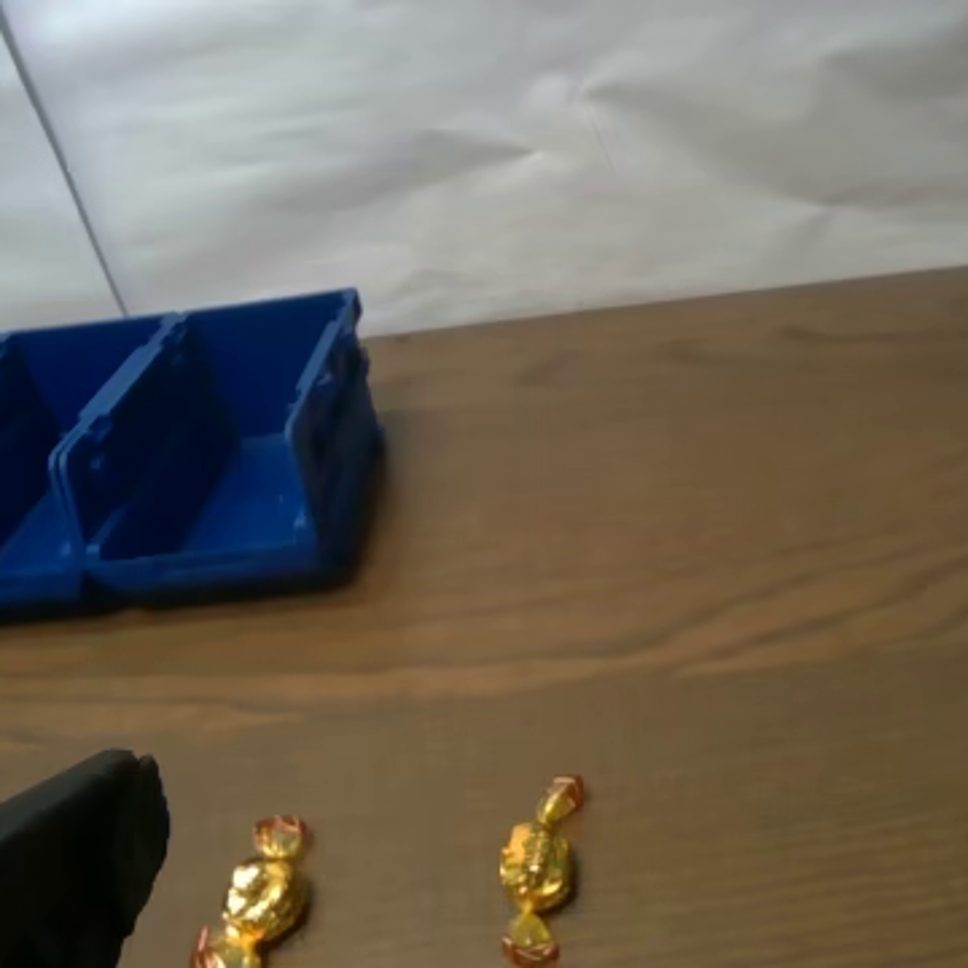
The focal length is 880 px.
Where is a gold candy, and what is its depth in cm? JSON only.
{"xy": [539, 872], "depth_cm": 25.6}
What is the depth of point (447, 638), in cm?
35.4
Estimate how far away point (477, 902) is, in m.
0.260
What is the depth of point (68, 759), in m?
0.322
